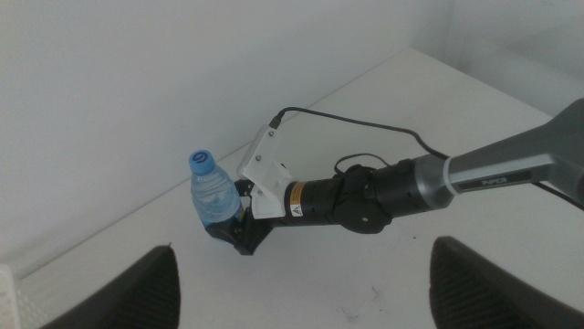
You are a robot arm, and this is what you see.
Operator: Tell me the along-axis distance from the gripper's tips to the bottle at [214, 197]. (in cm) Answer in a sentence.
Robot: The approach depth from the fingertips to the bottle at [214, 197] is about 39.8 cm.
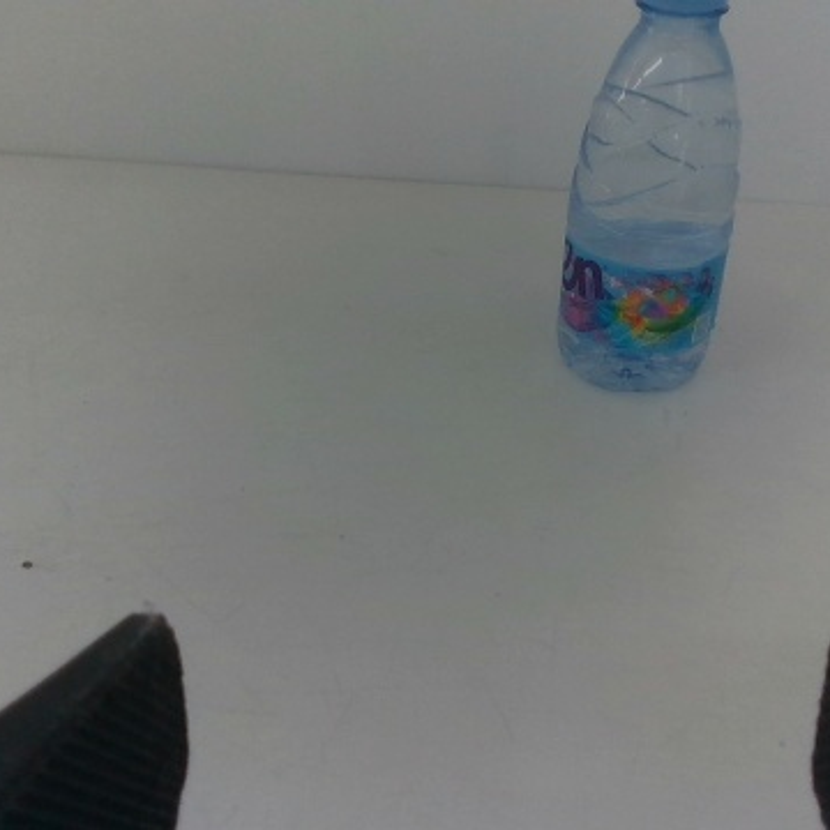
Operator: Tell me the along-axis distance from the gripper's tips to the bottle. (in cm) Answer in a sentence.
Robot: The approach depth from the fingertips to the bottle is about 29.6 cm.
